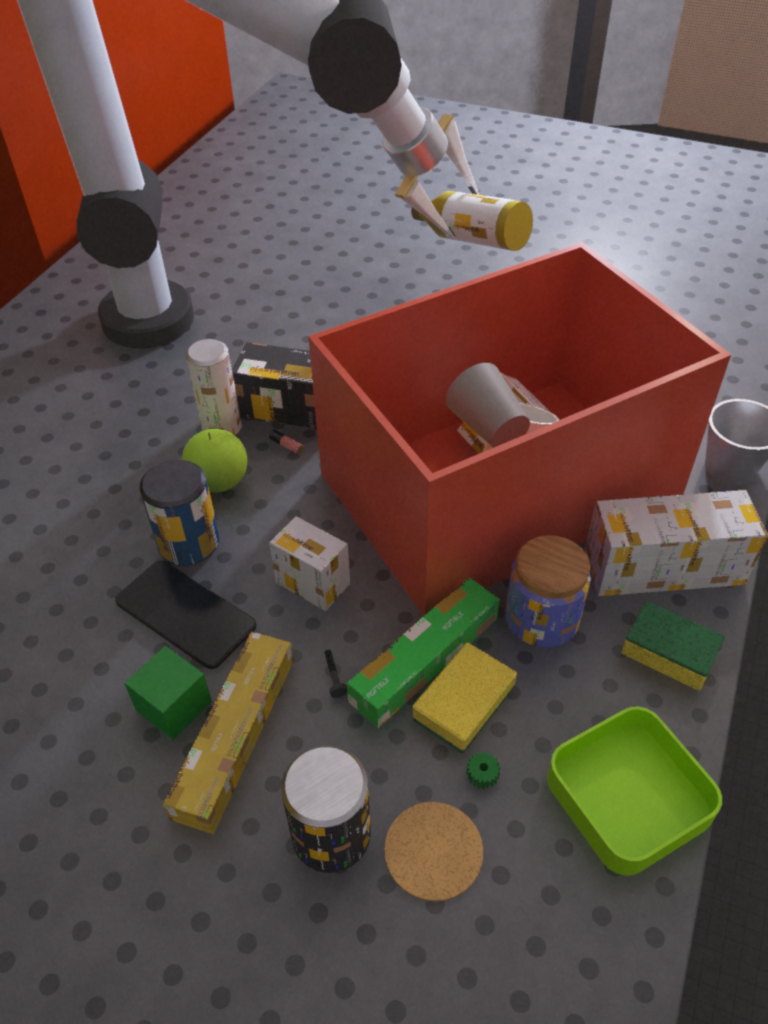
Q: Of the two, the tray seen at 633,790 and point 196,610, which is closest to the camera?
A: The tray seen at 633,790
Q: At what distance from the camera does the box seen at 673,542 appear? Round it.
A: Approximately 97 cm
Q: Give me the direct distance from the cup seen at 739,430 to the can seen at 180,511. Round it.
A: Approximately 71 cm
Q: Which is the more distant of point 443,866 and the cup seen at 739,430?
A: The cup seen at 739,430
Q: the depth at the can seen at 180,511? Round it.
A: Approximately 99 cm
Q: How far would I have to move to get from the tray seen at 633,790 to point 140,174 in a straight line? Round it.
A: Approximately 99 cm
